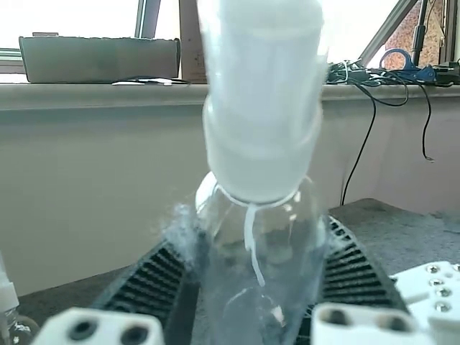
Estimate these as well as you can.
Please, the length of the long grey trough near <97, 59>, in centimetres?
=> approximately 20.2cm
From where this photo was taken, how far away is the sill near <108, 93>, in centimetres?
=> approximately 44.6cm
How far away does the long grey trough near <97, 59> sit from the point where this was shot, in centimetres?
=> approximately 42.0cm
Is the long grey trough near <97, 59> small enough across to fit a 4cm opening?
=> no
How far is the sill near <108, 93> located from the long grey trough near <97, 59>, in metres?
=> approximately 0.045m
